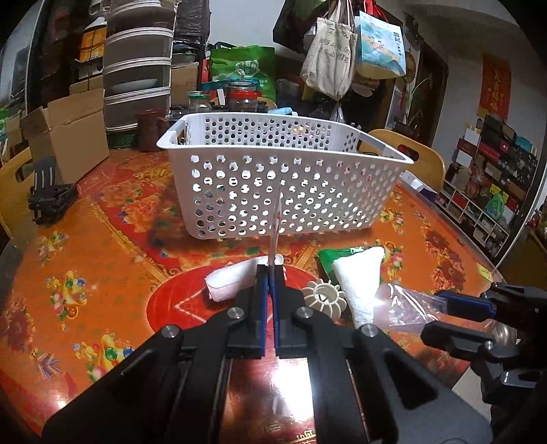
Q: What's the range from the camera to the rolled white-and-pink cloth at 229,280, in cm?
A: 18 cm
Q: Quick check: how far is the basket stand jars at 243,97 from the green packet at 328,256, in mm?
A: 585 mm
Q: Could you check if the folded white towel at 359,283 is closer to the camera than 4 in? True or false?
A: false
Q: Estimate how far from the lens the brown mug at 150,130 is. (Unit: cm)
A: 46 cm
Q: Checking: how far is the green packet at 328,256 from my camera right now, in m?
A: 0.24 m
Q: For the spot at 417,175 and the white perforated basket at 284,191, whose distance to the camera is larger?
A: the spot at 417,175
